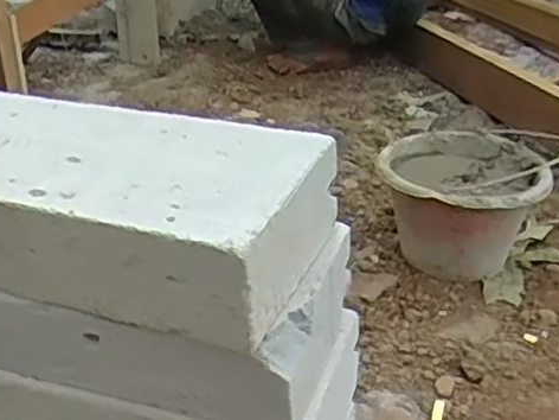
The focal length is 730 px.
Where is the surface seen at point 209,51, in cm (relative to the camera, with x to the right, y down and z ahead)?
(-25.2, -56.5, 261.7)

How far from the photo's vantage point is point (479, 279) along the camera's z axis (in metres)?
1.327

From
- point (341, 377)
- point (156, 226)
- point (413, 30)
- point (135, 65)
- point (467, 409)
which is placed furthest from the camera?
point (135, 65)

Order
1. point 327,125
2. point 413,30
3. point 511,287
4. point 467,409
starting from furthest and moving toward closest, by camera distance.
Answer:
point 413,30, point 327,125, point 511,287, point 467,409

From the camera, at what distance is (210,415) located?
0.641 meters

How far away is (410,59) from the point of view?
239.4 centimetres

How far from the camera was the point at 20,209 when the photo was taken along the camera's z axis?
0.597m

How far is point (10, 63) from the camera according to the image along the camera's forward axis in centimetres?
167.3

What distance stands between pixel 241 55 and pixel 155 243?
7.176ft

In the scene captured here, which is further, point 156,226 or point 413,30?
point 413,30

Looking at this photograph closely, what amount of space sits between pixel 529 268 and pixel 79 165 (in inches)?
38.24

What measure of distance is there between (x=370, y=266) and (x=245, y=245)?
2.855ft

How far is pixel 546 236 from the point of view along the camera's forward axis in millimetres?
1446

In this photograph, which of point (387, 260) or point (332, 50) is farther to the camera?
point (332, 50)

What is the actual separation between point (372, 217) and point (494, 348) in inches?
18.95

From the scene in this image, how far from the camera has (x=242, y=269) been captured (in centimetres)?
53.2

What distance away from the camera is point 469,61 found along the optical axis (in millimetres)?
1961

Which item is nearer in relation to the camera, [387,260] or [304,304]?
[304,304]

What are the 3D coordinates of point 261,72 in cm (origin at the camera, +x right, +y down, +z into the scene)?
(-6.3, -46.8, 251.1)

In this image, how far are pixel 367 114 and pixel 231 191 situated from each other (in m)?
1.584

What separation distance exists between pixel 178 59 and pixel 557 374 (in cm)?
188.4

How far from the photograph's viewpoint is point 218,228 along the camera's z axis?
54.6 centimetres

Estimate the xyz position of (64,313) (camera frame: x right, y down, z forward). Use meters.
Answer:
(-0.190, 0.092, 0.645)
